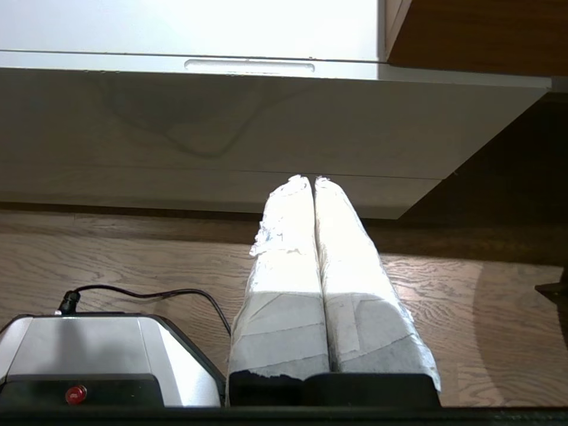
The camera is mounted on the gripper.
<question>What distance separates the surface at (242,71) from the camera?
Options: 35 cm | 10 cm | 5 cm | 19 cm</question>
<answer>35 cm</answer>
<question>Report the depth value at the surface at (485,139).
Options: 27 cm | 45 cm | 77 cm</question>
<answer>45 cm</answer>
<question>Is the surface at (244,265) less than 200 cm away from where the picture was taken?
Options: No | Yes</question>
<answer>Yes</answer>
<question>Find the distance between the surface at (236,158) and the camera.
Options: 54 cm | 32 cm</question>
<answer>54 cm</answer>
